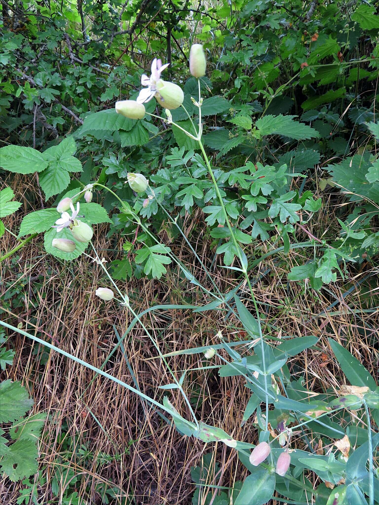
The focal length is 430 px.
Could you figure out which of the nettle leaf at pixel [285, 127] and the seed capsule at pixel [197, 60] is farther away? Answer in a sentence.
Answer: Ranking the nettle leaf at pixel [285, 127] and the seed capsule at pixel [197, 60] by depth, the farther comes out as the nettle leaf.
